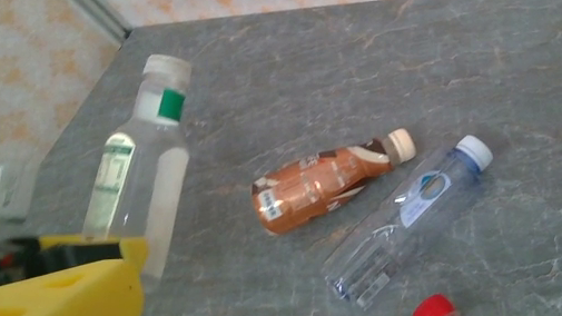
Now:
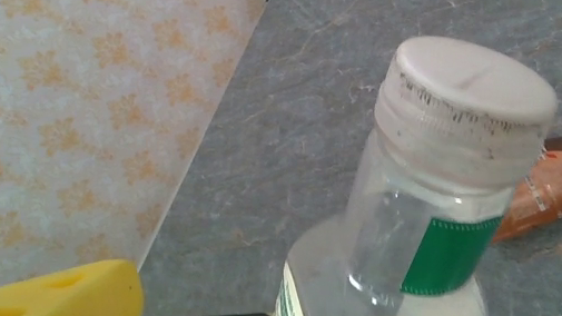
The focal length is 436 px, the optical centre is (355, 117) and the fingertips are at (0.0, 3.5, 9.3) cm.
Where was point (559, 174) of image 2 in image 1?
[325, 174]
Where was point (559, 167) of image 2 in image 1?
[325, 169]
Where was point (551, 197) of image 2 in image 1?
[319, 191]
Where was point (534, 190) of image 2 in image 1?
[307, 186]
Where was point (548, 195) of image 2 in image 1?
[317, 190]
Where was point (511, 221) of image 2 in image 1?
[291, 212]
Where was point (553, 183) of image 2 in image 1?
[321, 180]
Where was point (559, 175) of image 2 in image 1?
[325, 174]
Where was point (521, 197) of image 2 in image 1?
[297, 193]
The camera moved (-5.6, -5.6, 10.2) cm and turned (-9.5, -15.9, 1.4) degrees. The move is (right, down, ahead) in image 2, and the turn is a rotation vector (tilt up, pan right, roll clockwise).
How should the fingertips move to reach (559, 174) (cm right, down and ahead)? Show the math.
Match in image 1: (325, 174)
Lens distortion: small
Corrected for the turn = (325, 174) rotated by (9.5, 15.9, -1.4) degrees = (448, 101)
Shift in x = 448 - 559 = -111 px
Pixels from centre = 448 - 355 = 93 px
Depth = (focal length * move right - pixels from centre * move ahead) / shift = (436 * (-5.6) - 93 * 10.2) / (-111) = (-2441.6 - 948.6) / (-111) = -3390.2 / (-111) = 30.5 cm
Right of the camera = (x - centre x) * depth / focal length = (559 - 355) * 30.5 / 436 = 14.3 cm
Down from the camera = (y - centre y) * depth / focal length = (174 - 117) * 30.5 / 436 = 4.0 cm
From the fingertips = (right, down, depth) - fingertips = (14.3, 4.0, 30.5) - (0.0, 3.5, 9.3) = (14.3, 0.5, 21.2) cm
Between the fingers? no
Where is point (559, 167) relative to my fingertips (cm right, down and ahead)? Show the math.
Match in image 1: (325, 169)
Lens distortion: small
Corrected for the turn = (325, 169) rotated by (9.5, 15.9, -1.4) degrees = (448, 96)
Shift in x = 448 - 559 = -111 px
Pixels from centre = 448 - 355 = 93 px
Depth = (focal length * move right - pixels from centre * move ahead) / shift = (436 * (-5.6) - 93 * 10.2) / (-111) = (-2441.6 - 948.6) / (-111) = -3390.2 / (-111) = 30.5 cm
Right of the camera = (x - centre x) * depth / focal length = (559 - 355) * 30.5 / 436 = 14.3 cm
Down from the camera = (y - centre y) * depth / focal length = (167 - 117) * 30.5 / 436 = 3.5 cm
From the fingertips = (right, down, depth) - fingertips = (14.3, 3.5, 30.5) - (0.0, 3.5, 9.3) = (14.3, 0.0, 21.2) cm
Between the fingers? no
